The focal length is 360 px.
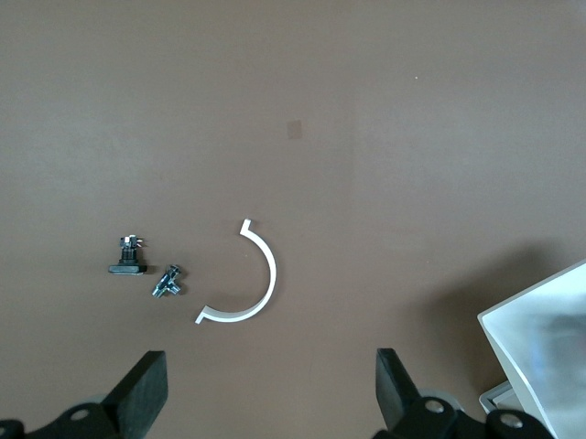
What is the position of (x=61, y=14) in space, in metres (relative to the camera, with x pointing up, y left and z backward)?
(0.337, 0.377, -0.567)

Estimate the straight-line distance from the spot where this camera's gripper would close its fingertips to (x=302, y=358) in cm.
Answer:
48.5

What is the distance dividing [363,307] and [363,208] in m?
0.171

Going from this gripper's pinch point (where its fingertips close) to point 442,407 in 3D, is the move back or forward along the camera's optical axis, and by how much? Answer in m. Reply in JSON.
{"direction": "back", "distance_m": 0.062}

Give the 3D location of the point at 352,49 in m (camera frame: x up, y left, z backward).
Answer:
(0.281, -0.091, -0.570)

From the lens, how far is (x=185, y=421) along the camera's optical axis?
0.628 metres

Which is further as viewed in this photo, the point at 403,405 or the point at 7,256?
the point at 7,256

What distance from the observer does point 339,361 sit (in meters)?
0.617

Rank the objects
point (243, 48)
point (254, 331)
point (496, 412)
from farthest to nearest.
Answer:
point (254, 331), point (243, 48), point (496, 412)

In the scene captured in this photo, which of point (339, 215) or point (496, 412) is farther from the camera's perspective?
point (339, 215)

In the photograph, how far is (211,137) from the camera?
58.5 centimetres

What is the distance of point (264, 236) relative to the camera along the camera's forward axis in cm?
59.9

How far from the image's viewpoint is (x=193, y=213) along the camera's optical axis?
0.596 m

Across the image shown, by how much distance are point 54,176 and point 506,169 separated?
75.7 cm

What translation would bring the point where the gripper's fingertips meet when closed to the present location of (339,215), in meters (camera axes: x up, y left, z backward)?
(0.076, -0.083, -0.431)

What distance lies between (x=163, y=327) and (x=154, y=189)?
0.239 metres

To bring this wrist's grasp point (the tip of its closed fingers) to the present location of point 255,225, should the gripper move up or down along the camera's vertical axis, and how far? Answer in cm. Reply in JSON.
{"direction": "up", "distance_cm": 5.9}

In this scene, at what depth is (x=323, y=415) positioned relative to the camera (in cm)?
62.6

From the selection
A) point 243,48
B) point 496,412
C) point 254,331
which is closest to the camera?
point 496,412

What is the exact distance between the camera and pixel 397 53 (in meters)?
0.570

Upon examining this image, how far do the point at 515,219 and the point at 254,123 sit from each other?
0.467m

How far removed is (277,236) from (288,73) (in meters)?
0.267

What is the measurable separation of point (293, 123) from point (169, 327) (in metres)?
0.408

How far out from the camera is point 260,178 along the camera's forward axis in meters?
0.590

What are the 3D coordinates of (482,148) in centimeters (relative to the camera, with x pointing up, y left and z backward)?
(12.4, -30.8, -58.4)

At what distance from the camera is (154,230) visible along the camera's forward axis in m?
0.599

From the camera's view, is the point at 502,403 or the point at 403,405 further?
the point at 502,403
